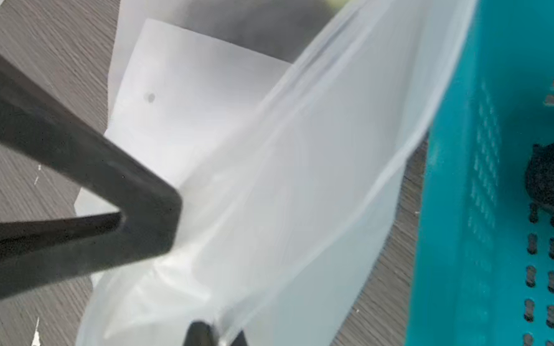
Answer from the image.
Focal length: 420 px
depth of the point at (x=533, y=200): 23.9 cm.
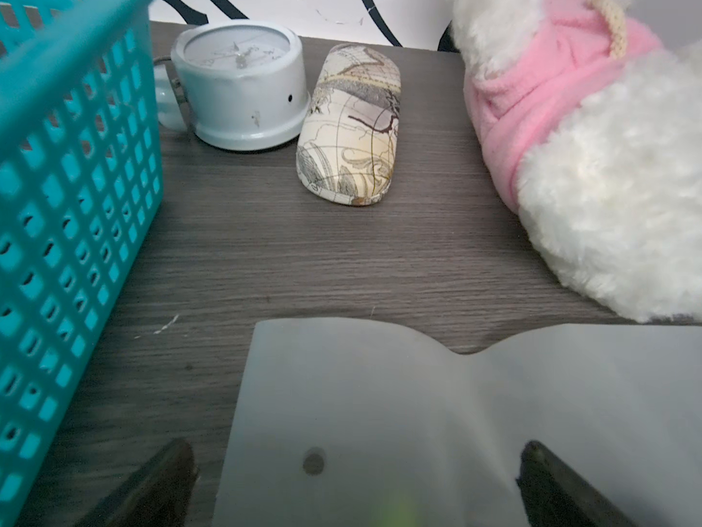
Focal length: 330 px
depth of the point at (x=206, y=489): 11.6 cm.
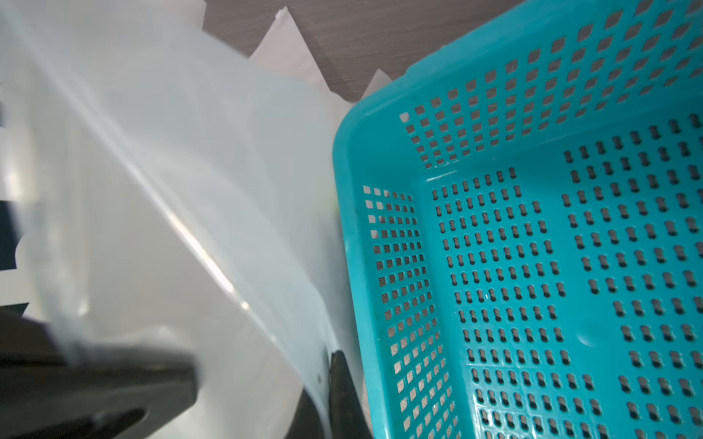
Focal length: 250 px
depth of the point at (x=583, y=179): 18.5 cm.
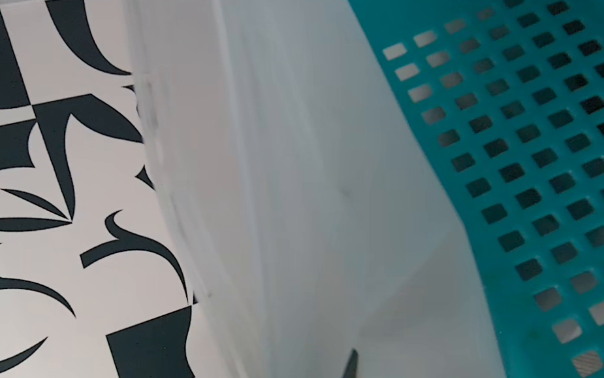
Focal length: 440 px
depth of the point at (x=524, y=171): 16.7 cm.
